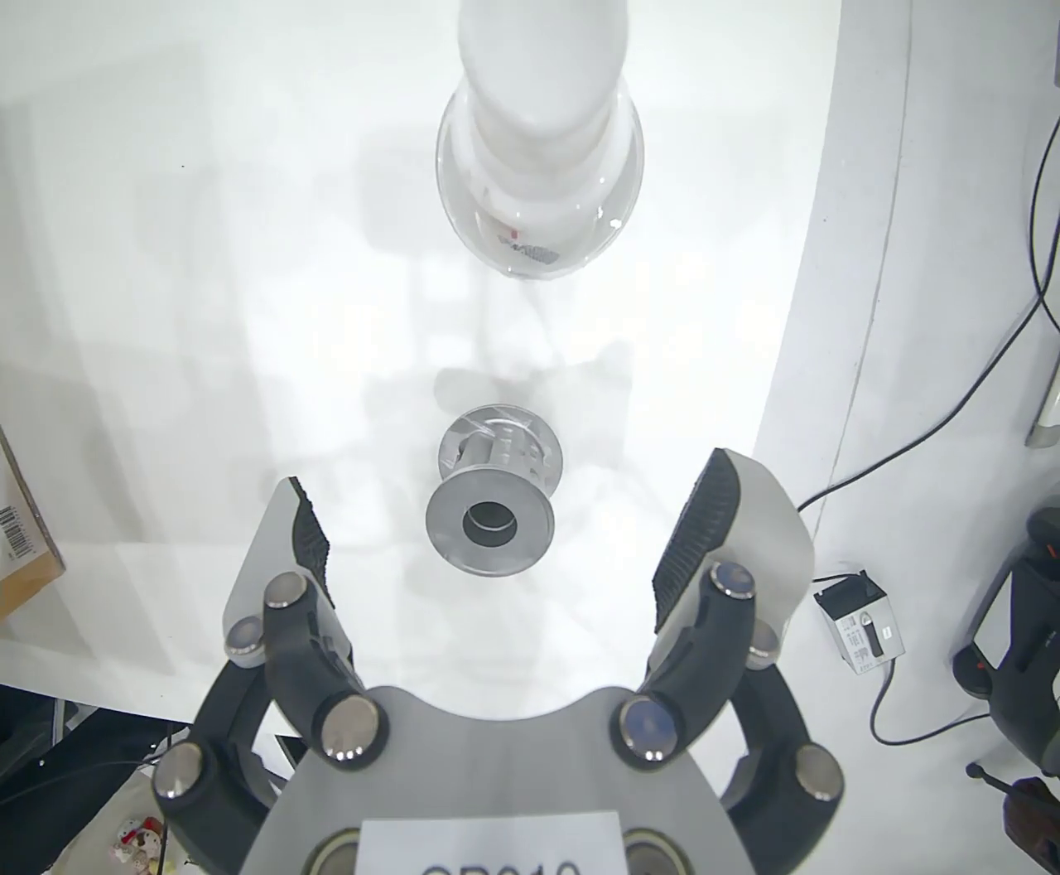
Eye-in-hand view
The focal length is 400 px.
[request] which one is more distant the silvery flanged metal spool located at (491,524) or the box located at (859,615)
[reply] box
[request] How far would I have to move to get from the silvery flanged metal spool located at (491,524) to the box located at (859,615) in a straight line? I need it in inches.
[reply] 44
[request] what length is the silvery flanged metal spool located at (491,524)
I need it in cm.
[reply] 7
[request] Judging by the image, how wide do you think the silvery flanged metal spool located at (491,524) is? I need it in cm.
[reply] 4
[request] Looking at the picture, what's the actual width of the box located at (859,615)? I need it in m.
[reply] 0.14
